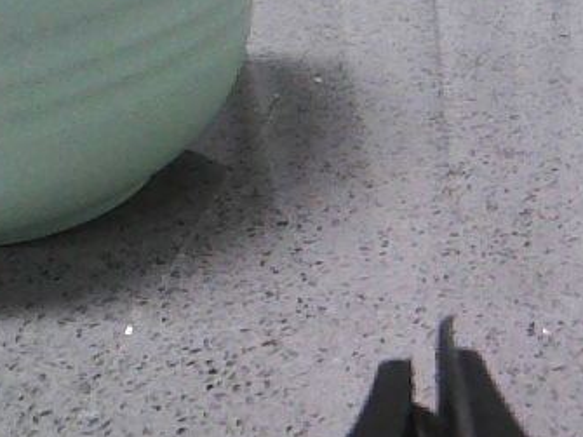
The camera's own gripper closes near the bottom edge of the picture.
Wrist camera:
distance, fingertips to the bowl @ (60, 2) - 14.7 centimetres
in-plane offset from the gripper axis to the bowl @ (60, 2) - left 8.9 centimetres, up 4.0 centimetres
